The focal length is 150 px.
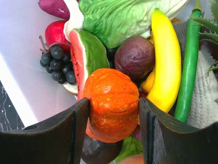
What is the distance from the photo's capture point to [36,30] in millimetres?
278

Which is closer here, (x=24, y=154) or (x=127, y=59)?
(x=24, y=154)

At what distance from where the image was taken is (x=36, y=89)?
22.0 cm

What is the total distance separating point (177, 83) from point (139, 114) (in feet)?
0.204

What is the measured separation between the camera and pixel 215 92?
165 millimetres

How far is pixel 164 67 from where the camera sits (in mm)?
171

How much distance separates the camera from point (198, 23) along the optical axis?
16.5 cm

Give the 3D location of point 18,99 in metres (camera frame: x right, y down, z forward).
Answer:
(-0.112, 0.022, 0.195)

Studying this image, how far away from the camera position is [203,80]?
6.73 inches

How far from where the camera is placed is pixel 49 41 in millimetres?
278

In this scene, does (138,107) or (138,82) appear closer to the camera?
(138,107)

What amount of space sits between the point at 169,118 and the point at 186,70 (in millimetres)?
101

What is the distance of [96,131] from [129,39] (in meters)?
0.122

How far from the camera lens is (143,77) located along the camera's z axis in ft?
0.723

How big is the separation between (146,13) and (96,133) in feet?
0.552

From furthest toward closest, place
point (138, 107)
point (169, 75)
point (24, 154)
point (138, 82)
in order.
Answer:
point (138, 82) → point (169, 75) → point (138, 107) → point (24, 154)

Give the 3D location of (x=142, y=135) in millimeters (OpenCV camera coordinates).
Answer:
(30, 47, 128)
